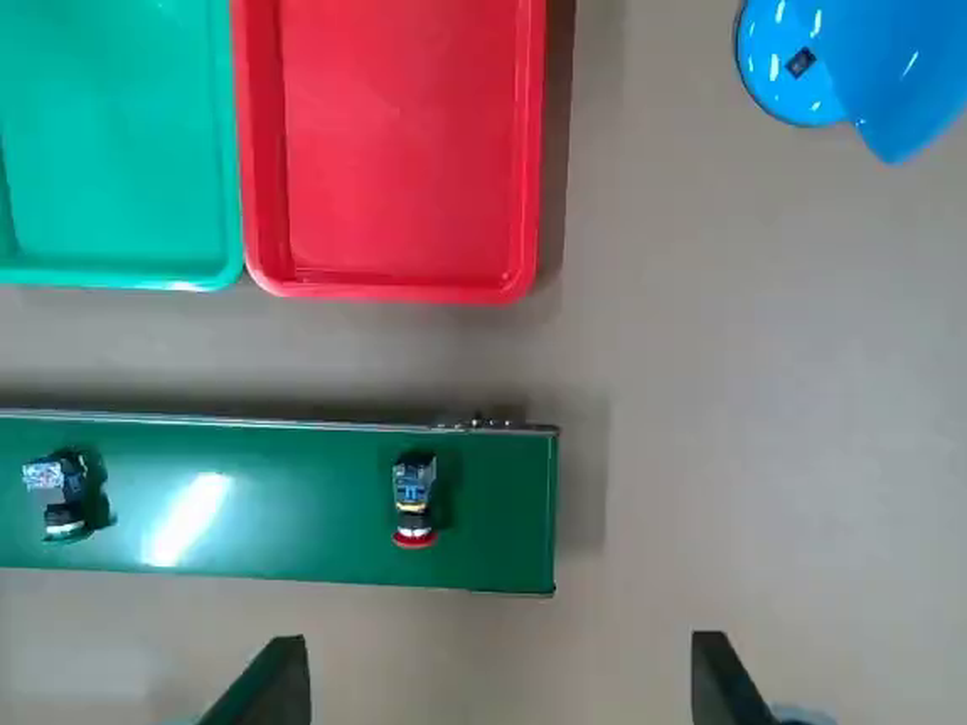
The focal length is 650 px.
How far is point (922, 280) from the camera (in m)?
0.595
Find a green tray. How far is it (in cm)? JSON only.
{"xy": [118, 117], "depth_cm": 58.7}
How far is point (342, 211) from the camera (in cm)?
59.7
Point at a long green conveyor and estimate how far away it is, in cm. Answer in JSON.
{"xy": [211, 496], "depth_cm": 59.5}
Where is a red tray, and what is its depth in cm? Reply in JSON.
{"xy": [391, 113], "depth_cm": 57.6}
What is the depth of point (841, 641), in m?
0.679
